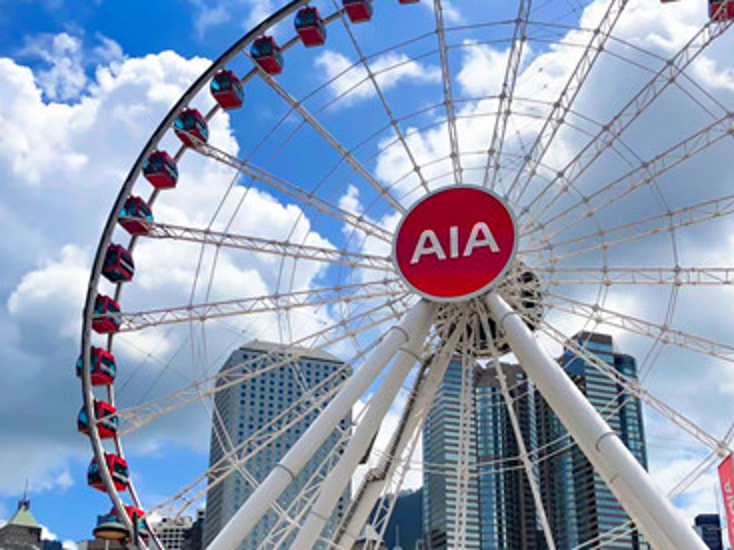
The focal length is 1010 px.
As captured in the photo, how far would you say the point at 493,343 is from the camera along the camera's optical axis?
34.9 m

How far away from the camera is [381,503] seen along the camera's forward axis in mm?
37984

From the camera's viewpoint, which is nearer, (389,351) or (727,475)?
(727,475)

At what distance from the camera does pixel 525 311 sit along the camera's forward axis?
34446 millimetres

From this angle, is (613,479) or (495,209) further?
(495,209)

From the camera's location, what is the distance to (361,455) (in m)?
31.9

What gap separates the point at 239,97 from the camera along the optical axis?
36.2m

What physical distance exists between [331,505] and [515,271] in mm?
9922

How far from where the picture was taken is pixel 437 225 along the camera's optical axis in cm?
3365

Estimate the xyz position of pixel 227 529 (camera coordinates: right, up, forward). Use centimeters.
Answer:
(-419, -761, 3019)

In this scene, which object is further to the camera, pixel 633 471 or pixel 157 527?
pixel 157 527

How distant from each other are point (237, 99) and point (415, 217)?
25.4 feet

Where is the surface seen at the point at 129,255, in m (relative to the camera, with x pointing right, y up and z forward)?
(-8.15, 0.65, 35.60)

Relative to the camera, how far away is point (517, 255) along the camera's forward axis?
107ft

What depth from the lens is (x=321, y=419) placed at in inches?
1261

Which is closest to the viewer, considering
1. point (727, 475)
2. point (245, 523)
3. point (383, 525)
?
point (727, 475)

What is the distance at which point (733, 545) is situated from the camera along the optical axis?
2375 centimetres

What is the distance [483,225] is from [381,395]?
649cm

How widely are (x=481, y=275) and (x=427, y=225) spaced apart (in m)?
2.62

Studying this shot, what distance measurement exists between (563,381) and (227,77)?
15.9m

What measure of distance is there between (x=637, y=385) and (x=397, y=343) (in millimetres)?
7739

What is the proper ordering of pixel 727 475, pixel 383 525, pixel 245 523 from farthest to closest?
pixel 383 525, pixel 245 523, pixel 727 475

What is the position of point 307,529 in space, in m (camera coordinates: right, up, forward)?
(-1.83, -7.73, 30.53)
